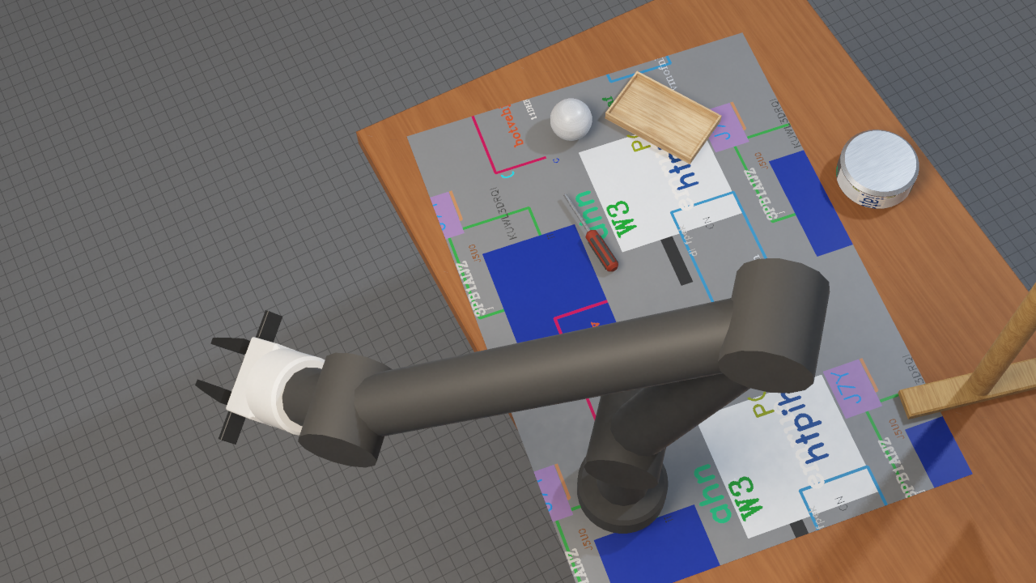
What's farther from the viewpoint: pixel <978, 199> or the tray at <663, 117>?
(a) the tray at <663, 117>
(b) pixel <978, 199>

b

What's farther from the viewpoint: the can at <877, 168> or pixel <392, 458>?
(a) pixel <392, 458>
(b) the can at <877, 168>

a

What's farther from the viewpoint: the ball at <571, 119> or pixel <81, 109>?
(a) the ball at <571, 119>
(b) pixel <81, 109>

b

